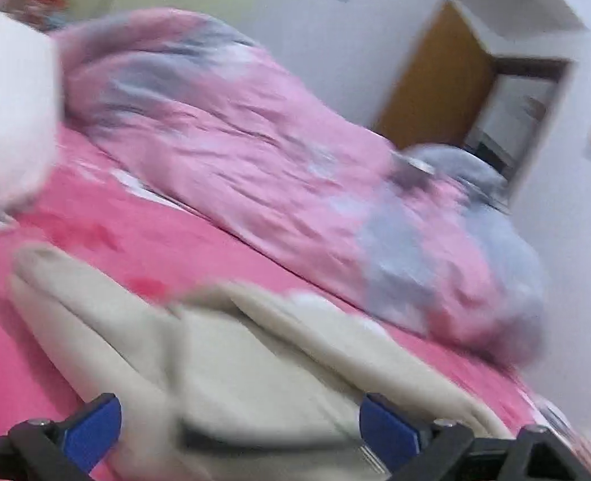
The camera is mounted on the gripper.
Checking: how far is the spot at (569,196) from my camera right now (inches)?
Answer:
Its depth is about 69.9 in.
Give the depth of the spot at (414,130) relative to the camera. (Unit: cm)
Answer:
The depth is 255.5 cm.
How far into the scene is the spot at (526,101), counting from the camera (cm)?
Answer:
256.9 cm from the camera.
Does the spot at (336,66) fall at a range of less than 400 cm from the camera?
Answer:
yes
